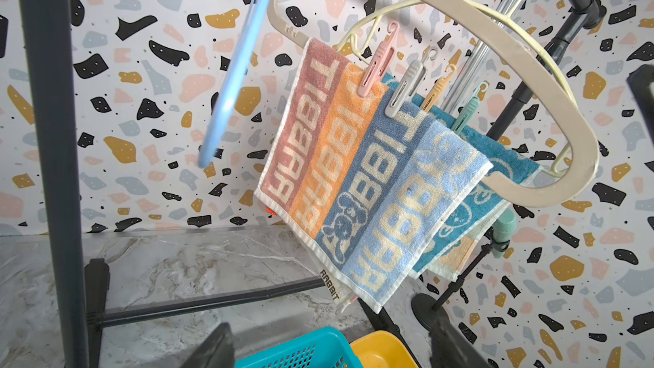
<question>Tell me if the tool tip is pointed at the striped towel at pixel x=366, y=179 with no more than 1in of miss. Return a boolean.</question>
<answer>False</answer>
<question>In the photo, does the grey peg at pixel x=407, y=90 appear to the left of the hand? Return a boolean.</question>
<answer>False</answer>
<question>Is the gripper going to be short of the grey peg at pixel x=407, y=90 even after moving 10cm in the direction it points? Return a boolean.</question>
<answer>True</answer>
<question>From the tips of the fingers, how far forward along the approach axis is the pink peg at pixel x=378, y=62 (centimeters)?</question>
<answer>Around 24.6cm</answer>
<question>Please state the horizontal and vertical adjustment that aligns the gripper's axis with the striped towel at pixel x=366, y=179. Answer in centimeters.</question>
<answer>Right: 4.2cm, down: 5.6cm</answer>
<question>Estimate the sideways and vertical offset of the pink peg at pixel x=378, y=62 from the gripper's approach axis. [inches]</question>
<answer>Right: 2.0in, up: 2.5in</answer>
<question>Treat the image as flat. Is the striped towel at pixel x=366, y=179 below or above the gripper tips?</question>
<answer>Above</answer>
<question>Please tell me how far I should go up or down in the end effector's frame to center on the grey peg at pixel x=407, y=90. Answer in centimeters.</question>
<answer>Up: 4.0cm</answer>
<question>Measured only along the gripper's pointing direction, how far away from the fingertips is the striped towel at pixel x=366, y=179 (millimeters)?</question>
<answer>Around 224mm</answer>
